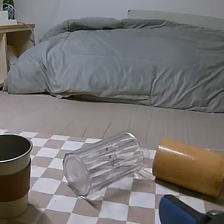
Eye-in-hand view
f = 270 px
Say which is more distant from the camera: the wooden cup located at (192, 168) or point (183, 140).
Point (183, 140).
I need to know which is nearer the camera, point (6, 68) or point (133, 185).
Point (133, 185).
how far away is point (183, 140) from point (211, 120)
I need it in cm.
24.4 centimeters.
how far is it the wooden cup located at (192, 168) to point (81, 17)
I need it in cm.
129.8 centimeters.
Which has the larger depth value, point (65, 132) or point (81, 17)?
Point (81, 17).
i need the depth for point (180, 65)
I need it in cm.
114.3 centimeters.
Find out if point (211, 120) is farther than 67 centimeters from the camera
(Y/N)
Y.
